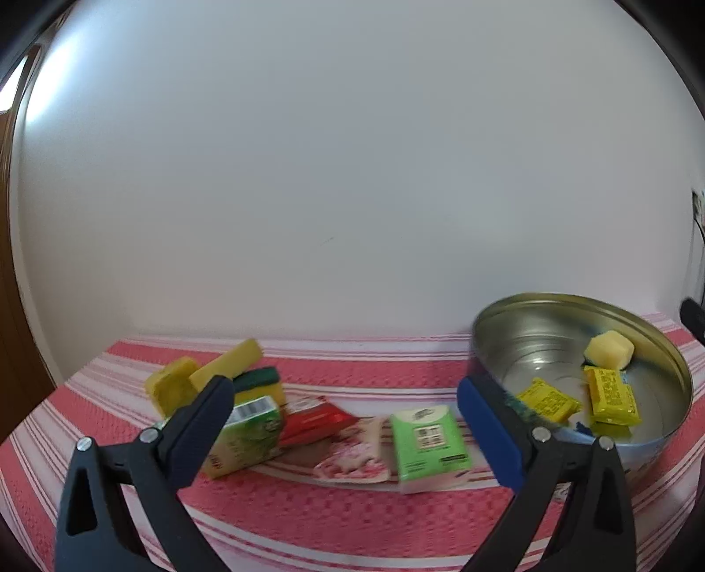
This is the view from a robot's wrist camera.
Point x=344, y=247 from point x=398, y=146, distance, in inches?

I'd say 5.8 in.

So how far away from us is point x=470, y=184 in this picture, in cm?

It's about 28.4 cm away.

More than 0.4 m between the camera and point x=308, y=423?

nope

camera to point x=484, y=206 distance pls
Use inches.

Point x=484, y=206 sits about 11.5 in away.

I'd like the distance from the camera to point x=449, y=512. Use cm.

Estimated at 13.3 cm.

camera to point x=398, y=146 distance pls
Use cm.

Roughly 28.0 cm.

